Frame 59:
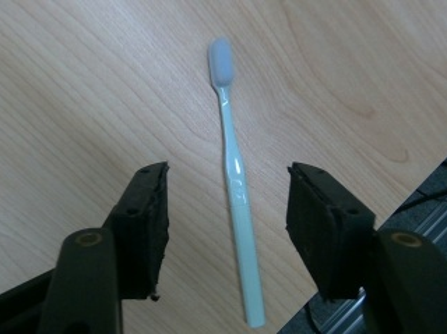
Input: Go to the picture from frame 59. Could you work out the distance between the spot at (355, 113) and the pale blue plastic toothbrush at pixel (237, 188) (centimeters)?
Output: 9.9 cm
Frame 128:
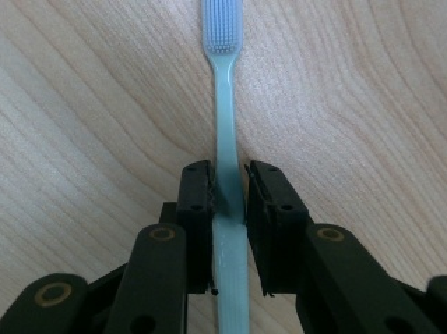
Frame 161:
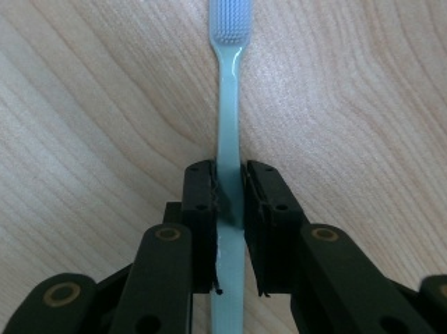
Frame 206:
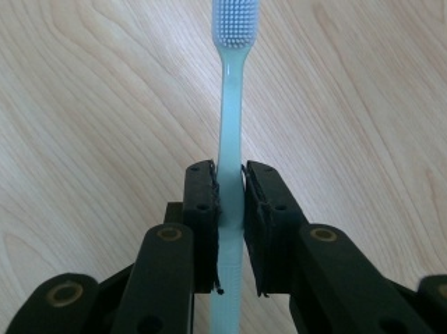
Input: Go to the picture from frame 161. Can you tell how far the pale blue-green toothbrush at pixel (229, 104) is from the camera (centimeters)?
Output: 10.0 cm
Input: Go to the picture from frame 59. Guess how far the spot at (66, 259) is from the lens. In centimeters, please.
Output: 6.0 cm
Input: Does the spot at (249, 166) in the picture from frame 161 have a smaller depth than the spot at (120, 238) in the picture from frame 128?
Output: yes
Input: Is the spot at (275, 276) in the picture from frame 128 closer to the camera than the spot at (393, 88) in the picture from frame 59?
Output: yes
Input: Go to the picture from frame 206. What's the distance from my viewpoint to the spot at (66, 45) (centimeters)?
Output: 16.9 cm
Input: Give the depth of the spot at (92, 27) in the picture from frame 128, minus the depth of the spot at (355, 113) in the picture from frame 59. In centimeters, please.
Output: -12.2 cm
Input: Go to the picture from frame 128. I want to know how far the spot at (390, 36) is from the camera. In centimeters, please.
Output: 10.6 cm
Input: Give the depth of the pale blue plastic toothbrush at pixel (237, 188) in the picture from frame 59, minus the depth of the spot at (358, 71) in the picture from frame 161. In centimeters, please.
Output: 9.3 cm
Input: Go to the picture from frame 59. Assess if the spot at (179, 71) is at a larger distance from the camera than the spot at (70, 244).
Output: yes
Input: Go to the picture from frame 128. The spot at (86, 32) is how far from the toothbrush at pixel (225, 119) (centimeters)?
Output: 5.3 cm
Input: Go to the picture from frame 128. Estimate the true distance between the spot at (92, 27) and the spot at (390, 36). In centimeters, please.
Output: 9.9 cm
